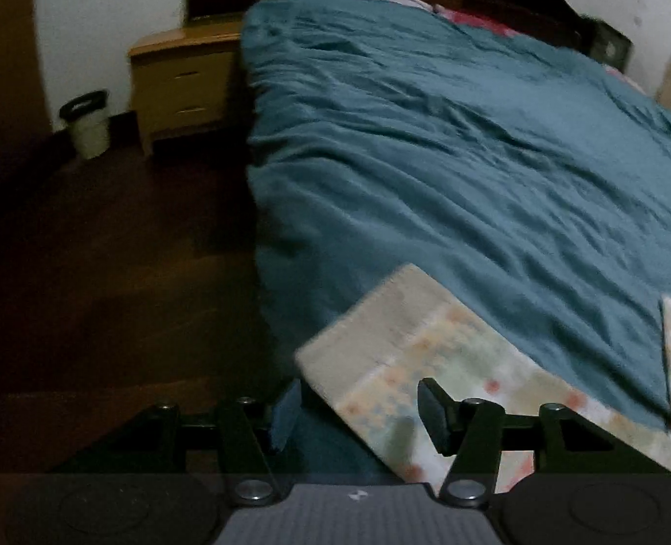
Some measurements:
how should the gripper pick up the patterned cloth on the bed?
Pinch it near a corner and lift slowly so it doesn't drag the bedspread along.

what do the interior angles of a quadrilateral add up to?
360 degrees

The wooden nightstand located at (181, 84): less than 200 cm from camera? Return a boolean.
True

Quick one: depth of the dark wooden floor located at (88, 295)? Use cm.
Roughly 85.5 cm.

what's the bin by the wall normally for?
holding trash

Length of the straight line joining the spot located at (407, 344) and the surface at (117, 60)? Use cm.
Close to 184.6 cm.

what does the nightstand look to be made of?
wood

